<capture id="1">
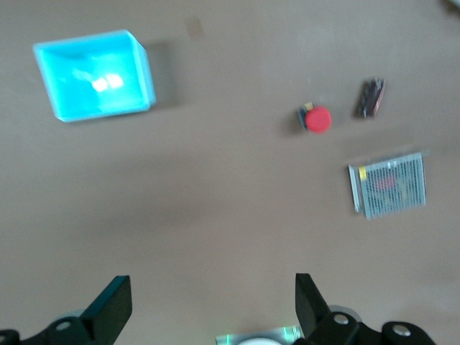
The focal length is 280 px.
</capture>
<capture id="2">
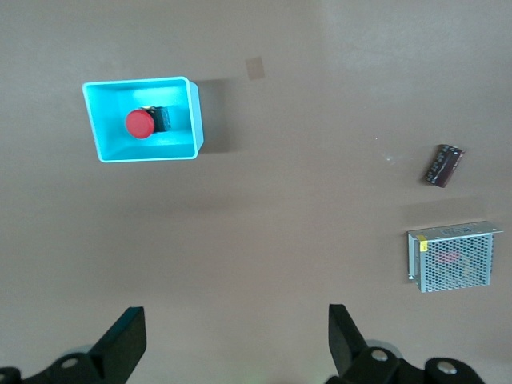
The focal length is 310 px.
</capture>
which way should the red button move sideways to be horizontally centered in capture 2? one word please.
Right

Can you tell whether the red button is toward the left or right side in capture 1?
Right

